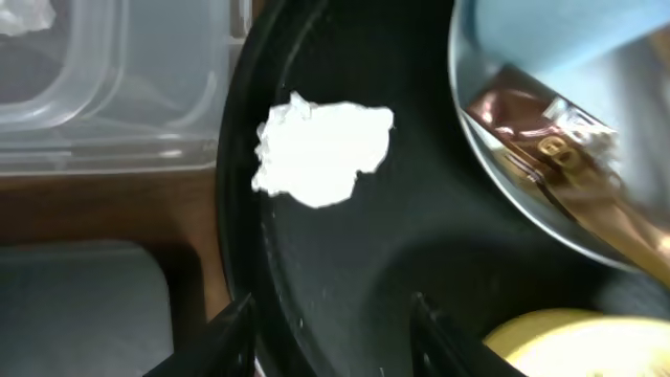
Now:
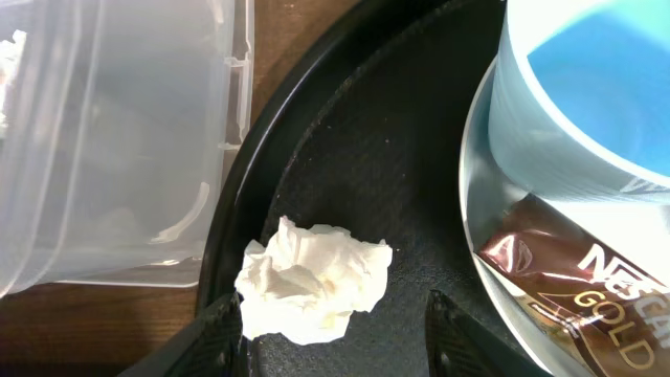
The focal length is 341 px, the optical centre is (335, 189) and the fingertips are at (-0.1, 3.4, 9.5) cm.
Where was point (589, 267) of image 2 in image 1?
[553, 118]
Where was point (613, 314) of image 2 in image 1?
[569, 157]
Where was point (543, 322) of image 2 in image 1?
[514, 172]
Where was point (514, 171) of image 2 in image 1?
[499, 38]
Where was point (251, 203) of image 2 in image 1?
[257, 93]
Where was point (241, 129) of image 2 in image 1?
[245, 20]
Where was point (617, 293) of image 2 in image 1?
[574, 138]
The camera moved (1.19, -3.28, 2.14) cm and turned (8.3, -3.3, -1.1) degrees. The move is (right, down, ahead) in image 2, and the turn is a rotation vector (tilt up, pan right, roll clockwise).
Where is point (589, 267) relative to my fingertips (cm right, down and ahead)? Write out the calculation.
In image 1: (553, 118)
Lens distortion: small
Without the rotation = (553, 118) rotated by (-8.3, 3.3, 1.1) degrees = (578, 171)
Parallax in y = 171 - 267 = -96 px
Pixels from centre = 171 - 189 = -18 px
Depth = (focal length * move down - pixels from centre * move ahead) / parallax = (341 * (-3.28) - (-18) * 2.14) / (-96) = (-1118.48 - (-38.52)) / (-96) = -1079.96 / (-96) = 11.2 cm
Right of the camera: about 8.5 cm
Down from the camera: about 2.6 cm
Offset = (right, down, depth) - fingertips = (8.5, 2.6, 11.2) - (-0.1, 3.4, 9.5) = (8.6, -0.8, 1.7) cm
Is that point where the fingertips would close? no
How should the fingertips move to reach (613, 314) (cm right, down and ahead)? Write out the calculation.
In image 1: (569, 157)
Lens distortion: small
Without the rotation = (569, 157) rotated by (-8.3, 3.3, 1.1) degrees = (599, 211)
Parallax in y = 211 - 314 = -103 px
Pixels from centre = 211 - 189 = 22 px
Depth = (focal length * move down - pixels from centre * move ahead) / parallax = (341 * (-3.28) - 22 * 2.14) / (-103) = (-1118.48 - 47.08) / (-103) = -1165.56 / (-103) = 11.3 cm
Right of the camera: about 9.3 cm
Down from the camera: about 4.3 cm
Offset = (right, down, depth) - fingertips = (9.3, 4.3, 11.3) - (-0.1, 3.4, 9.5) = (9.4, 0.9, 1.8) cm
Is that point where the fingertips would close? no
